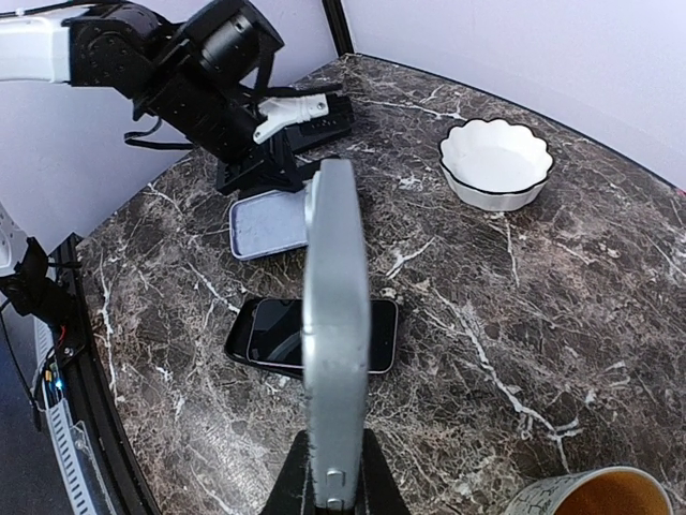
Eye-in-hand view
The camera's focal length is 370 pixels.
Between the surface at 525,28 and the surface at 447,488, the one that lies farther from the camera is the surface at 525,28.
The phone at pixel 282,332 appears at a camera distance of 0.35 meters.
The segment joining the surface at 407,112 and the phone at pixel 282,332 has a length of 0.40 meters.
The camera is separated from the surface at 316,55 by 0.75 meters.
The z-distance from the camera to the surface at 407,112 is 0.54 meters.
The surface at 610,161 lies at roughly 0.39 meters from the camera.
